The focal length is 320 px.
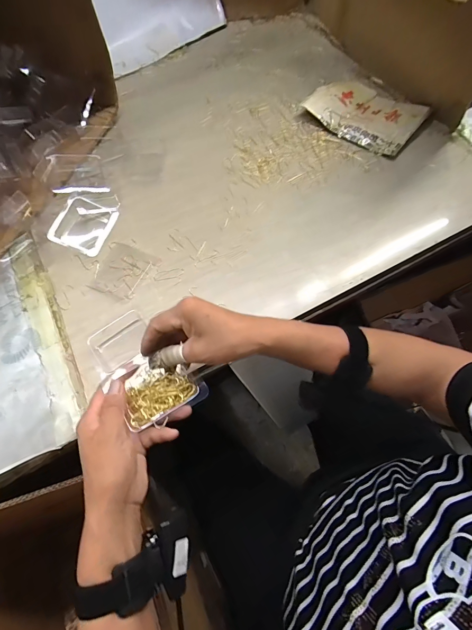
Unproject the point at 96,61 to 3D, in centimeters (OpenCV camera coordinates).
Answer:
(-25.2, -45.9, 57.4)

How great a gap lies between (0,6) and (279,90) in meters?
0.484

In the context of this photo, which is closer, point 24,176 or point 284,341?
point 284,341

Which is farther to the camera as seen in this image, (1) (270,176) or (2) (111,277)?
(1) (270,176)

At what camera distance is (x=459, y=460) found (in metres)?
0.295

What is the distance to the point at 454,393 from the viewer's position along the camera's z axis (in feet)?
1.024

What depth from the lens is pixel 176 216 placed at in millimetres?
536

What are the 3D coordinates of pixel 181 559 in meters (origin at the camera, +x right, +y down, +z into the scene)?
(-0.052, 0.235, 0.305)

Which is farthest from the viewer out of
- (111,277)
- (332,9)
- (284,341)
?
(332,9)

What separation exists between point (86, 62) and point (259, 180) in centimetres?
38.3

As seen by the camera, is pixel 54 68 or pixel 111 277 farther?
pixel 54 68

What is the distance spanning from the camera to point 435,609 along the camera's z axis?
209 millimetres

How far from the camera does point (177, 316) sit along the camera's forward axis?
311 mm

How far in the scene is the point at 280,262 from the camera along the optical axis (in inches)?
19.35

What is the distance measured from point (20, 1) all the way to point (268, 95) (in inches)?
17.11

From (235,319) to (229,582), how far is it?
489mm

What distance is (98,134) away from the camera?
0.613 m

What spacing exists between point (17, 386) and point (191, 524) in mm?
387

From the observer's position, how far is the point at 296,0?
760 mm

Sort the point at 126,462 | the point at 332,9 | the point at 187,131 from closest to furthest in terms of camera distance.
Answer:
the point at 126,462 → the point at 187,131 → the point at 332,9

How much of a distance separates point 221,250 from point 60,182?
325 mm

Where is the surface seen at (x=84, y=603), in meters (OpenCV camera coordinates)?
(-0.118, 0.225, 0.247)

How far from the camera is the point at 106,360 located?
0.439m
